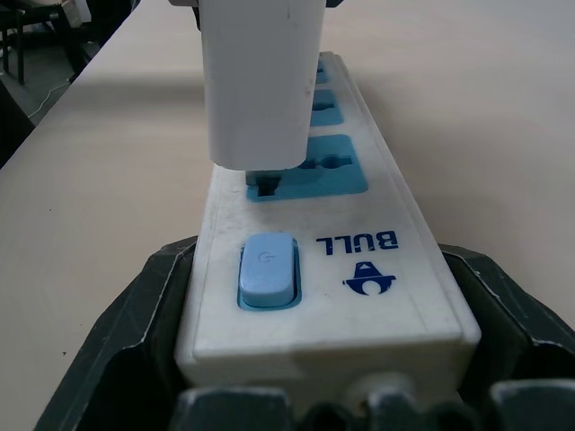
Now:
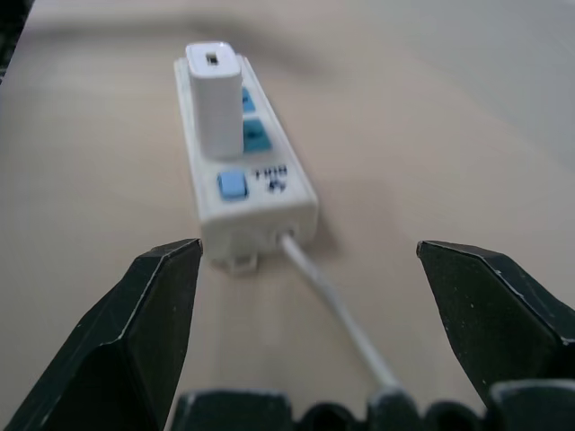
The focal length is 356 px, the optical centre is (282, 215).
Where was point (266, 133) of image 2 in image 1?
moved
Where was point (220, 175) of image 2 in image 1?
moved
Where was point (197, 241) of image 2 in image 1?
on the gripper
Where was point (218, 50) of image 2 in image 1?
moved
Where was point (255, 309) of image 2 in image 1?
out of view
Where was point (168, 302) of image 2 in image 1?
on the gripper
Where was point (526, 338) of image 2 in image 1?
on the gripper
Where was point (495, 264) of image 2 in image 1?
on the gripper
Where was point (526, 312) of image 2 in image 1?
on the gripper
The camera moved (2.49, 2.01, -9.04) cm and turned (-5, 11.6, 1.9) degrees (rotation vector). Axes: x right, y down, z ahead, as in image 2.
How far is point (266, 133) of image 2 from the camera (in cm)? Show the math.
In image 1: it moved, so can't triangulate
Estimated depth ~ 21.3 cm
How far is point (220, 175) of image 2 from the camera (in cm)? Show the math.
In image 1: it moved, so can't triangulate
Estimated depth ~ 17.8 cm
